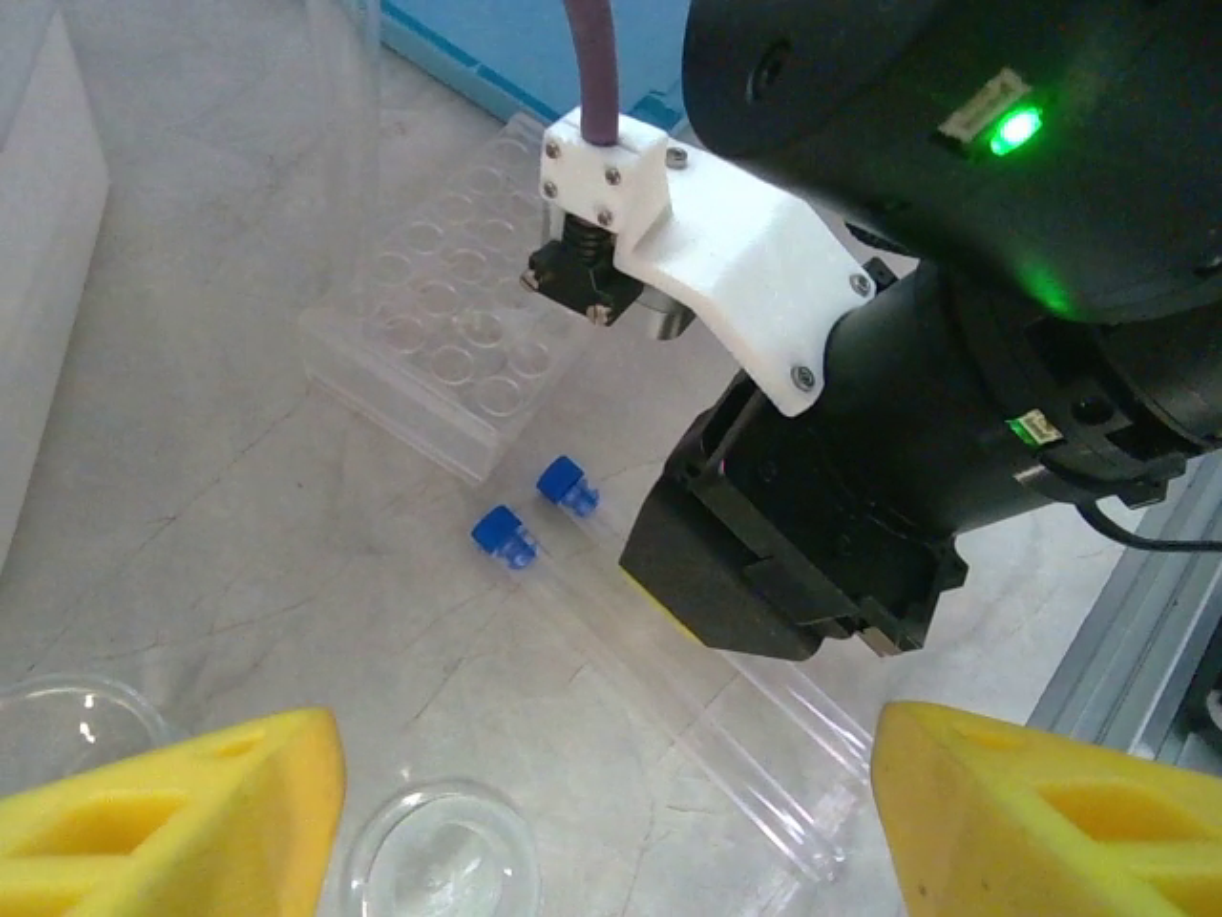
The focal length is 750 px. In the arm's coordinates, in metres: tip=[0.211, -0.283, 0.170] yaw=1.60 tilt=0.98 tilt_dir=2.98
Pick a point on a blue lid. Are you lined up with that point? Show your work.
Blue lid: pixel (562, 472)
Going straight down, the gripper lands at: (464, 818)
Error right in the image ≈ 0.023 m
Error up in the image ≈ 0.110 m
Image right, in the arm's axes = (cos(yaw), sin(yaw)) = (cos(1.60), sin(1.60)) = (-0.029, 1.000)
Image up, in the arm's axes = (-sin(yaw), cos(yaw)) = (-1.000, -0.029)
Move = error right × image right + error up × image up = 0.023 × (-0.029, 1.000) + 0.110 × (-1.000, -0.029) = (-0.111, 0.020) m
Goal = tip + move = (0.211, -0.283) + (-0.111, 0.020) = (0.100, -0.263) m
Distance to move = √((-0.111)² + 0.020²) = 0.113 m
Lined up (within 0.02 m)? 0.113 ≥ 0.02, so no
